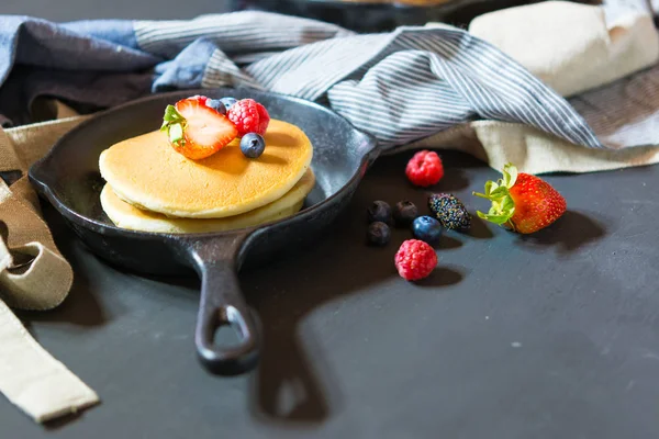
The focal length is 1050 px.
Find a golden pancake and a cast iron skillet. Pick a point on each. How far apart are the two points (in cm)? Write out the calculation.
Golden pancake: pixel (202, 226), depth ≈ 51.6 cm
Cast iron skillet: pixel (204, 250), depth ≈ 47.6 cm
Difference across the image ≈ 1.2 cm
Depth difference = 51.6 - 47.6 = 4.0 cm
Distance = √(difference across the image² + depth difference²) = √(1.2² + 4.0²) = 4.2 cm
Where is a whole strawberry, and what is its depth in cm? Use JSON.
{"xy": [522, 202], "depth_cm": 54.6}
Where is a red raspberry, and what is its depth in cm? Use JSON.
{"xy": [248, 116], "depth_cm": 54.2}
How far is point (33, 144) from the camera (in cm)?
59.6
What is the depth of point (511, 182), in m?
0.543
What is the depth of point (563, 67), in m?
0.645
